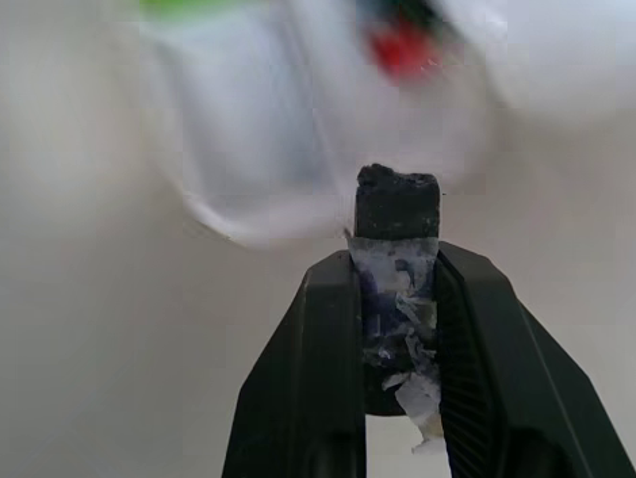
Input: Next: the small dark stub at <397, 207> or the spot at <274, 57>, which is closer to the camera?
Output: The small dark stub at <397, 207>, by the look of it.
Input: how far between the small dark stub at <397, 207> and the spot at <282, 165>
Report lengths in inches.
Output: Best guess: 2.9 in.
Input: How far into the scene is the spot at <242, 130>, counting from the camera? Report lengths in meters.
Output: Maybe 0.160 m.
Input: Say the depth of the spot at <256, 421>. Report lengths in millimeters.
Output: Its depth is about 63 mm.
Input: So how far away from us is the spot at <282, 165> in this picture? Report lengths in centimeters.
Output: Close to 15.8 cm.
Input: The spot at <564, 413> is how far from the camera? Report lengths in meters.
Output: Approximately 0.060 m.
